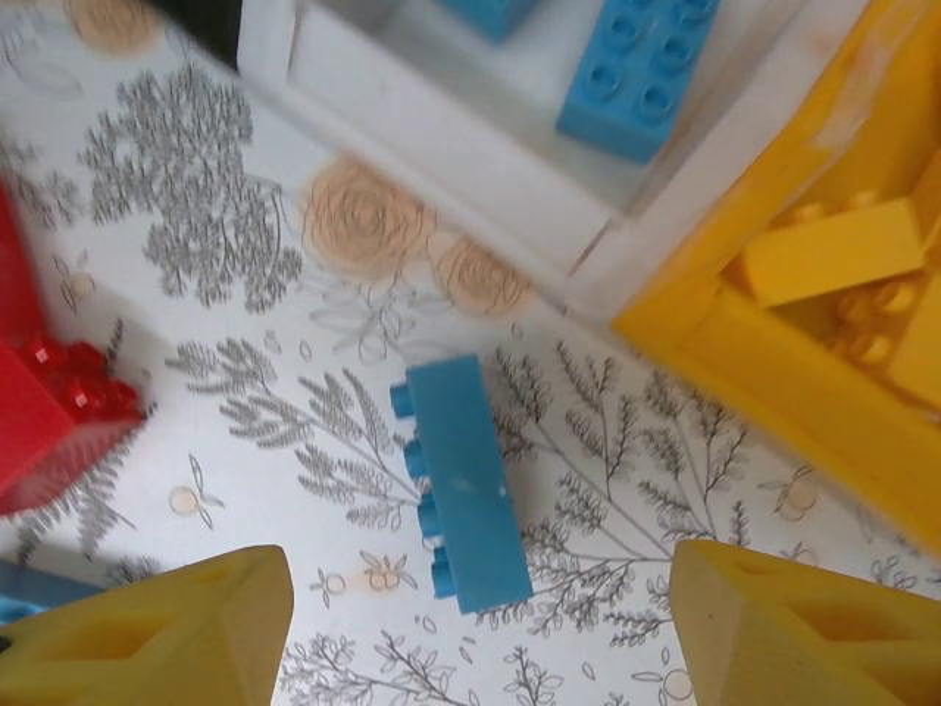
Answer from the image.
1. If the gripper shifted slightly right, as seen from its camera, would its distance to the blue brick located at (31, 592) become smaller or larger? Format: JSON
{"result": "larger"}
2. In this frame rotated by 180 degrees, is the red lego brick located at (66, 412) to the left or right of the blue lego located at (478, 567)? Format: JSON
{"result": "right"}
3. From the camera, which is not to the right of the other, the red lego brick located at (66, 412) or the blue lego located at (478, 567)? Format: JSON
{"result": "the red lego brick"}
